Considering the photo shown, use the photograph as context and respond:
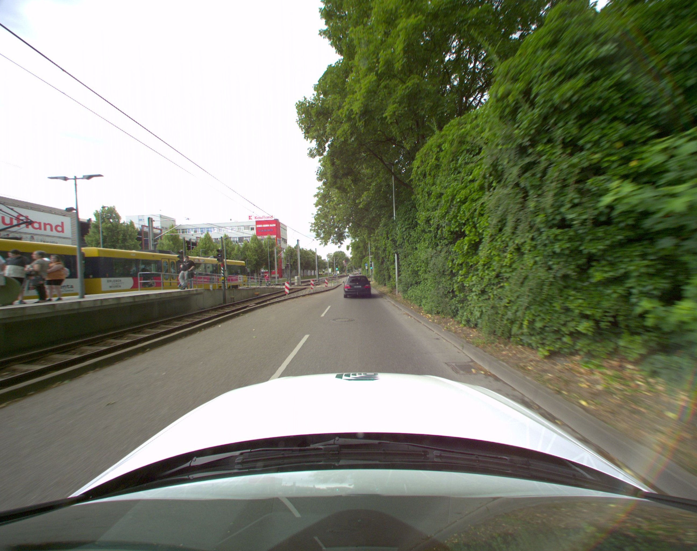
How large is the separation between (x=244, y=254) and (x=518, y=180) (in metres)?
65.7

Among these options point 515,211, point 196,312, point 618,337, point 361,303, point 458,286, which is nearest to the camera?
point 618,337

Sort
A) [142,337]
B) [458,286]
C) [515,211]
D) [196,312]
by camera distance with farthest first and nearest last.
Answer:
[196,312]
[142,337]
[458,286]
[515,211]

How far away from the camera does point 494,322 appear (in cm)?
454

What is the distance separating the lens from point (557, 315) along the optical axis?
3584 mm

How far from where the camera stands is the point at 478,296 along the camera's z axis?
207 inches

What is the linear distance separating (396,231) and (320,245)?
15269 mm

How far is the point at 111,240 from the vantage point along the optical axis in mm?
33346

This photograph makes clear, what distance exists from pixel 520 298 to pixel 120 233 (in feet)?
145

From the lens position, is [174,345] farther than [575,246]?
Yes

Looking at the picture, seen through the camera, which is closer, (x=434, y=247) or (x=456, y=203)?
(x=456, y=203)

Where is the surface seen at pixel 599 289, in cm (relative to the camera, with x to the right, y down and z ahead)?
(308, 19, 326)

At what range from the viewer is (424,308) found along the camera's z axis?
8738mm

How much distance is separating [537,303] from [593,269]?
34.1 inches

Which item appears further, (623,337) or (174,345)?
(174,345)

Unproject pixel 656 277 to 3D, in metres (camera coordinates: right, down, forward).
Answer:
(3.29, 0.04, 2.83)

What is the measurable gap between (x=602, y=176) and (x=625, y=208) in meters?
0.64

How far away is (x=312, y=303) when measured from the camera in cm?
1404

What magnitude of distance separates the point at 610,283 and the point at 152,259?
902 inches

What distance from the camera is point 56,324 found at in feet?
23.7

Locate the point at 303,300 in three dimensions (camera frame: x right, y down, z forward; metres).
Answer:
(-2.93, 1.56, 15.25)

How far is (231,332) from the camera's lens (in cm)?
713

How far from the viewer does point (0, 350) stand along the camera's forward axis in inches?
239
